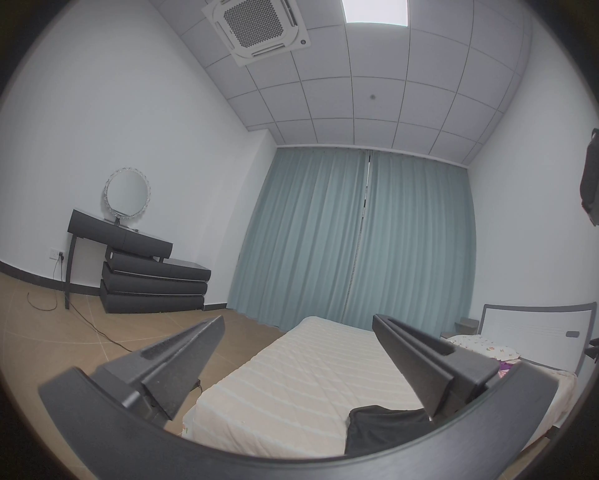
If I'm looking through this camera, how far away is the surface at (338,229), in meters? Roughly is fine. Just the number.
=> 2.09
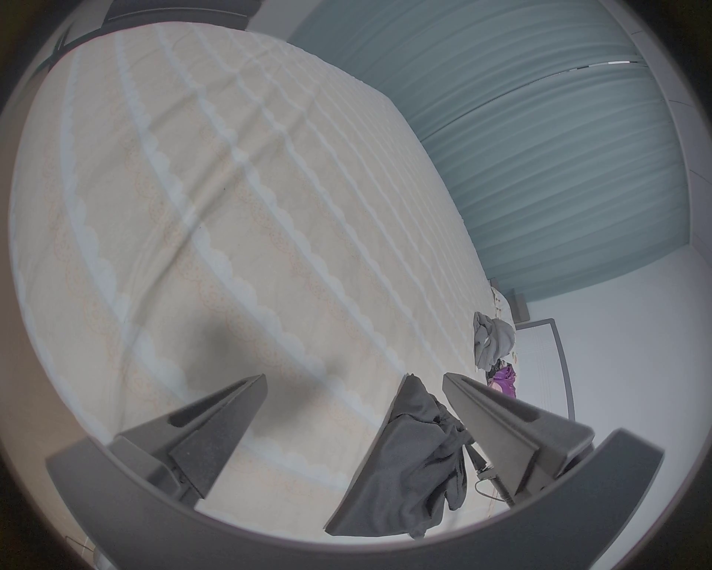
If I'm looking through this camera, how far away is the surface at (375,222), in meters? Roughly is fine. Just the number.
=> 0.29
